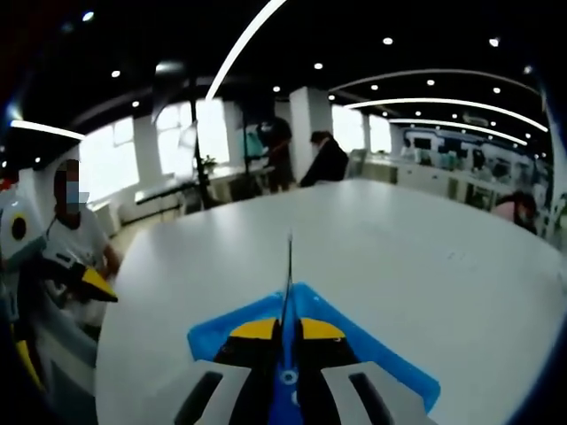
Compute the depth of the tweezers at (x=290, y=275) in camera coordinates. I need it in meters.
0.281 meters.
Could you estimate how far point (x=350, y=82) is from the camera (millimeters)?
2883 millimeters.
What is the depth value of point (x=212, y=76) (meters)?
2.403 meters.
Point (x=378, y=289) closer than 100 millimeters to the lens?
No.
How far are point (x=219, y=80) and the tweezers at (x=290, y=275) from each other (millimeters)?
3529 millimeters.
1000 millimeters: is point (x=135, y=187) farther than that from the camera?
Yes.
